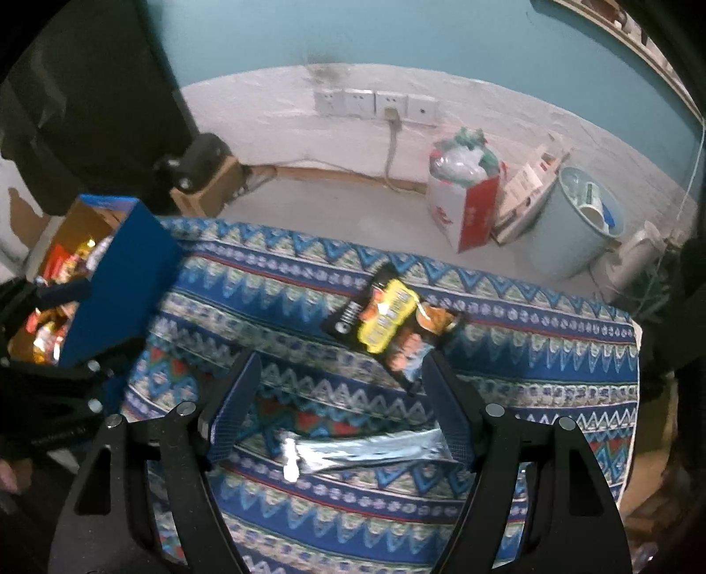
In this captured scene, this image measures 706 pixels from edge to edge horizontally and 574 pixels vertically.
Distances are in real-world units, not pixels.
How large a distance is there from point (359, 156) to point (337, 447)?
79.7cm

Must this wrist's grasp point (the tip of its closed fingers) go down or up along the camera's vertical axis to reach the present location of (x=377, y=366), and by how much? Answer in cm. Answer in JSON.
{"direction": "down", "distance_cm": 3.9}

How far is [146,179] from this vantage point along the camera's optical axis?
2.242 feet

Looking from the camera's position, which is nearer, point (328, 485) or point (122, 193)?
point (328, 485)

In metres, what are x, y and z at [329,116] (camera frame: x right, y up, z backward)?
(-0.036, 0.488, -0.677)

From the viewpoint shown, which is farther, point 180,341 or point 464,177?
point 464,177

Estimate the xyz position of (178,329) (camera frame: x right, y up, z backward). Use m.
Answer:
(-0.179, -0.047, -0.257)

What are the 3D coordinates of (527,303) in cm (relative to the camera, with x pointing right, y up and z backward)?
(19.1, -1.8, -23.2)

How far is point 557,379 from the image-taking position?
21.0 cm

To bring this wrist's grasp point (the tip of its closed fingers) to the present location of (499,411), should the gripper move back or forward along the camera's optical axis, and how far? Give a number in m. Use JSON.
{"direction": "back", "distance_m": 0.060}

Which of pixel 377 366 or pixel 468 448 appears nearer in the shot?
pixel 468 448

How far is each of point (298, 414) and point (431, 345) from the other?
0.444 ft

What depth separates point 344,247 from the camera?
28.1 cm

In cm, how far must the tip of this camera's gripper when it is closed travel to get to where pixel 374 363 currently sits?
12.8

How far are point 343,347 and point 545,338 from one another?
0.696 ft

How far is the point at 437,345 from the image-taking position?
216mm

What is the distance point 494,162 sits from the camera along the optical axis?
53.2 centimetres

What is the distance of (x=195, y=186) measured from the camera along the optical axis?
761mm

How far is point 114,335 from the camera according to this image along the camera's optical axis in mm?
223

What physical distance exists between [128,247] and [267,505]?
0.29m

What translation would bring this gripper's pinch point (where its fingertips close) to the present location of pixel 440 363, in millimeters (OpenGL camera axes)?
(37, 7, 32)

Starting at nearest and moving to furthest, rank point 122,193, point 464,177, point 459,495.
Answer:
1. point 459,495
2. point 464,177
3. point 122,193

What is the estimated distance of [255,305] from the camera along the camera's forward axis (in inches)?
10.90

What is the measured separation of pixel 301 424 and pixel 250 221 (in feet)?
2.46

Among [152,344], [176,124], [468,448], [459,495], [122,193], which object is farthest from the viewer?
[176,124]

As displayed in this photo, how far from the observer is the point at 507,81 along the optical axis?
1.352 feet

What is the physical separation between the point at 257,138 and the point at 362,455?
944 mm
